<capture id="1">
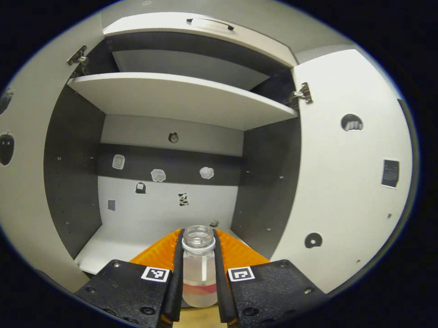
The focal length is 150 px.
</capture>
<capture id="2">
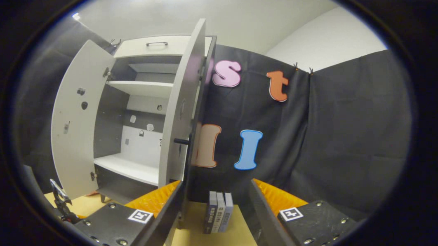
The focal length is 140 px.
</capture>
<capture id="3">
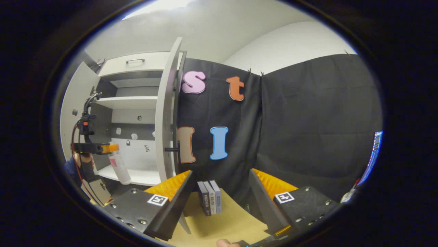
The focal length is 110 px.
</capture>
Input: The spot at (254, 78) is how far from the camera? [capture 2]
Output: I'd say 84.1 centimetres.
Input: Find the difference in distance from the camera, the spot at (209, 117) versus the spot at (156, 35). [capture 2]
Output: Approximately 34.7 centimetres.
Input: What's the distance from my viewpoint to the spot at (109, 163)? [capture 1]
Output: 34.8 centimetres.
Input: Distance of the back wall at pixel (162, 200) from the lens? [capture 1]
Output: Close to 41.2 centimetres.
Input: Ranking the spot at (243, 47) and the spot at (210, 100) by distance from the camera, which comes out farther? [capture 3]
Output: I'd go with the spot at (243, 47).
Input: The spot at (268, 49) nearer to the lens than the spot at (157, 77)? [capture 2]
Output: nope
